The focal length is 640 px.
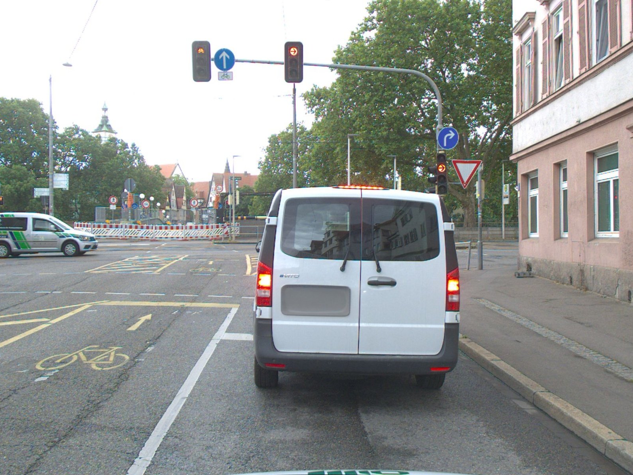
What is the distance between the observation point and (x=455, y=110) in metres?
43.9

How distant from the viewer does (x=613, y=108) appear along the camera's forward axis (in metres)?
12.2

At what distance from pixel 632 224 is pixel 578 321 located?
211cm

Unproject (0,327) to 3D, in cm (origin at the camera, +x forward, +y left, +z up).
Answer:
(969, 476, -129)

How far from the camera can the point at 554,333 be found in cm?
966

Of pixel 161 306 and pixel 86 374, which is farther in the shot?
pixel 161 306

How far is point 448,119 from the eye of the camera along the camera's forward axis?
42.3 metres

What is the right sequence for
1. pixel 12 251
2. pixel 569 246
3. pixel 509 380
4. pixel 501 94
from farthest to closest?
pixel 12 251 > pixel 501 94 > pixel 569 246 > pixel 509 380

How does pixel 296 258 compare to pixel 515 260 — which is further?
pixel 515 260

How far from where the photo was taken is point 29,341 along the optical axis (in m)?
8.63

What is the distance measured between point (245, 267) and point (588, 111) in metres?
13.4

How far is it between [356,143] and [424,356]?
3729 centimetres

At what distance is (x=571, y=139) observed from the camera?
46.4 ft

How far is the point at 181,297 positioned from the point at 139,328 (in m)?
4.16

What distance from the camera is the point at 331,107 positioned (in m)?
43.7

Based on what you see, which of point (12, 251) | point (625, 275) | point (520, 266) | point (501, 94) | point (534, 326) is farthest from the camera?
point (12, 251)

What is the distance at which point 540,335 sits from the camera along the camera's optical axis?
9.60m

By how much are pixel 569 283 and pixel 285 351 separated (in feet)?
35.9

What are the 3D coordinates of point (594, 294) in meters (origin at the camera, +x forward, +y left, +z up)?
(13.03, -5.71, -1.12)

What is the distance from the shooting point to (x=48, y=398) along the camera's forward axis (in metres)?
5.86

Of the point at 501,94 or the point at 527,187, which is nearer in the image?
the point at 527,187

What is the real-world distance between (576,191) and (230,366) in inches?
382

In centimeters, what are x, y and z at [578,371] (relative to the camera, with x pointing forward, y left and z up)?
(704, -290, -141)
